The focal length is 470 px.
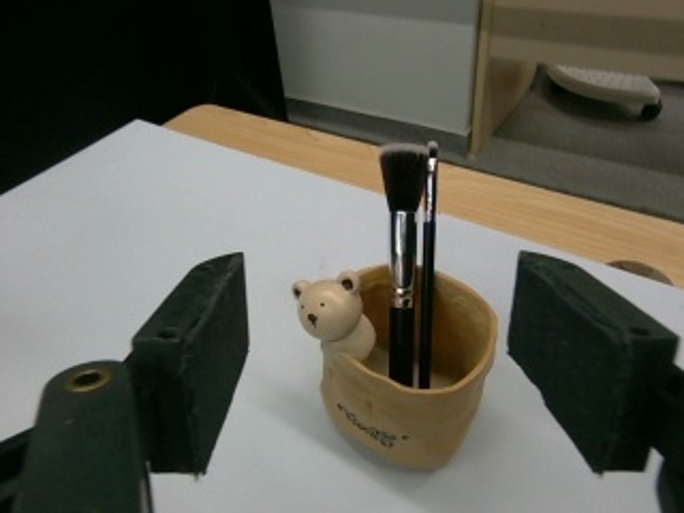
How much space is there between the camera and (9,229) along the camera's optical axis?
42.3cm

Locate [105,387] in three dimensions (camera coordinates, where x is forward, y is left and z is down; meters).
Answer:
(0.062, 0.032, 0.018)

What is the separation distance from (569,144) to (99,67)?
4.798ft

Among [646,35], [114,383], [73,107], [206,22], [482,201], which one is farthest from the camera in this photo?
[206,22]

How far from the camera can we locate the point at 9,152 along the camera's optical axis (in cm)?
115.3

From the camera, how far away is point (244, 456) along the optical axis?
247 mm

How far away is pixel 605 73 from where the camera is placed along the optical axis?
1.638 metres

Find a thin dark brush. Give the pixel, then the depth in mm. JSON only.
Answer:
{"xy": [428, 266], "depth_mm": 219}

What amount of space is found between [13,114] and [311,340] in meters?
1.218

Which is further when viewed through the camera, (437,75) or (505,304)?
(437,75)

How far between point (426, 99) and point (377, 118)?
0.212 m

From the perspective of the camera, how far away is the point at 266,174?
1.469 ft

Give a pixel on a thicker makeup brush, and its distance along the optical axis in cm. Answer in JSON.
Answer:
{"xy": [400, 274], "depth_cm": 21.9}

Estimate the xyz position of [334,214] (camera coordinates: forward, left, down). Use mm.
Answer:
(391, 6, -35)

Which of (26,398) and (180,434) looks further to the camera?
(26,398)

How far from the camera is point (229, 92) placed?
1.549 meters

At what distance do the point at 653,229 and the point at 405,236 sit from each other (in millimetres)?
264

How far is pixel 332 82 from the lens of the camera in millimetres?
1659

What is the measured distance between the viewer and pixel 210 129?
56.7 centimetres

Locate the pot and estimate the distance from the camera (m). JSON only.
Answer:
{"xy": [407, 424], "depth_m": 0.197}
